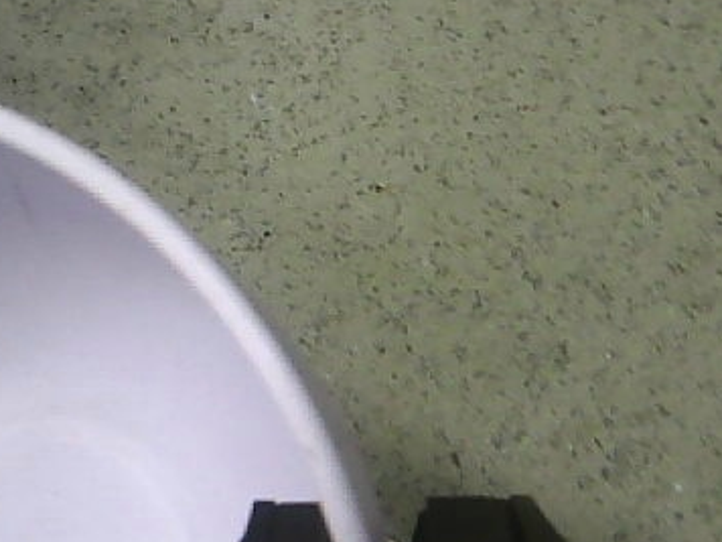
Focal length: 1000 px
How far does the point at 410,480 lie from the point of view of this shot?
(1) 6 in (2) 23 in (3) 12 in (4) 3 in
3
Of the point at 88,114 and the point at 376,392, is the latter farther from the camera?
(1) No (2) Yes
1
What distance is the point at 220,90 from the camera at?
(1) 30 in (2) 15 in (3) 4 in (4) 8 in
2
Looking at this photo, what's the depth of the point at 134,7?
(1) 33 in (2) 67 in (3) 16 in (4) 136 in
3
